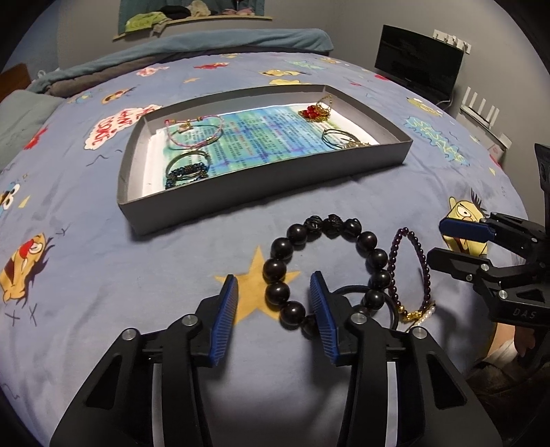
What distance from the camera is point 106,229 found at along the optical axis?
14.1cm

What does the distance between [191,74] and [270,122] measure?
46.2 cm

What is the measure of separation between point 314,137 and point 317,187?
0.314 feet

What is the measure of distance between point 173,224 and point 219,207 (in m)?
0.037

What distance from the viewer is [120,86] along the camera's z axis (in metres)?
0.460

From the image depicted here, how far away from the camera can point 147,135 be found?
8.91 inches

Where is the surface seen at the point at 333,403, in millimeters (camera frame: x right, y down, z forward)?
(35, 105, 90)

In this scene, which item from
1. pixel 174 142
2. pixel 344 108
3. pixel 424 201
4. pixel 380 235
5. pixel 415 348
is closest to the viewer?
pixel 415 348

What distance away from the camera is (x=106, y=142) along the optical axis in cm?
22.7

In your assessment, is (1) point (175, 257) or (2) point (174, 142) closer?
(1) point (175, 257)

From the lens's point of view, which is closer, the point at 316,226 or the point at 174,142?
the point at 316,226

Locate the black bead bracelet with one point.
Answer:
(327,265)

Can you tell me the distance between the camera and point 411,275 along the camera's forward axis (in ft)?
0.450

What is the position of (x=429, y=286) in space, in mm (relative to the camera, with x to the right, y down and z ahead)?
(126, 48, 135)

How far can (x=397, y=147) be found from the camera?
0.186 m

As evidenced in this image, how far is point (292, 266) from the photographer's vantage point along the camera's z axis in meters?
0.136

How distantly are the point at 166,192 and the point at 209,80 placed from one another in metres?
0.454

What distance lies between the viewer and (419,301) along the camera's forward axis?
12.9 cm
